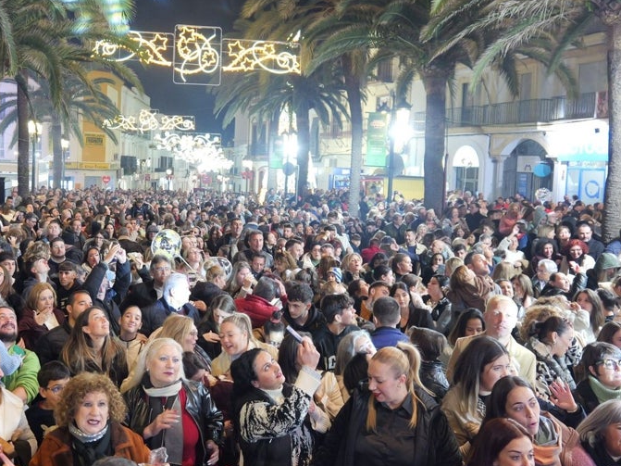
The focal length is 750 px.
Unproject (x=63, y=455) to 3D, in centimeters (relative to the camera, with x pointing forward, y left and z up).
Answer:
(372, 124, -112)

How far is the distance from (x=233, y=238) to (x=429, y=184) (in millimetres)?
9225

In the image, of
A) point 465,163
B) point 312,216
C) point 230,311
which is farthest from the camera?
point 465,163

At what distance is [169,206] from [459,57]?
9139mm

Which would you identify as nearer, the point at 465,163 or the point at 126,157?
the point at 465,163

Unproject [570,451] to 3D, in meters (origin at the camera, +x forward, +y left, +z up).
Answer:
(4.11, -1.31, -1.11)

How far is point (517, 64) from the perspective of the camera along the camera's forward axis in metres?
36.3

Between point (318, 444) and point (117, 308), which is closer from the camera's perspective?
point (318, 444)

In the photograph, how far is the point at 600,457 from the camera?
419 cm

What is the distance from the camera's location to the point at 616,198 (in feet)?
46.9

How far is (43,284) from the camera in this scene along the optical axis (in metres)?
6.49

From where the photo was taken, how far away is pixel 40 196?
82.7 ft

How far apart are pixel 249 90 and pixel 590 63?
13.9 metres

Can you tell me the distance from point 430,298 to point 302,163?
863 inches

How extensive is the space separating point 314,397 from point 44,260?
14.8 feet

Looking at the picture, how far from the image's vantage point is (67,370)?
4656mm

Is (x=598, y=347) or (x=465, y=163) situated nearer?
(x=598, y=347)

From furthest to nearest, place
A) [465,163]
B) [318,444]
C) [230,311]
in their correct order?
[465,163] → [230,311] → [318,444]

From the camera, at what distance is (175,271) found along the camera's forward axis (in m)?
8.85

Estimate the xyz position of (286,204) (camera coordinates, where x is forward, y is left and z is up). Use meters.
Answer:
(29.66, 0.97, 1.14)

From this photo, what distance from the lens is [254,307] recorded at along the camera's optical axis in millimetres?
7365

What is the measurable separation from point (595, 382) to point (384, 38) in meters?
15.3

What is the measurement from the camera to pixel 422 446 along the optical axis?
3870 mm
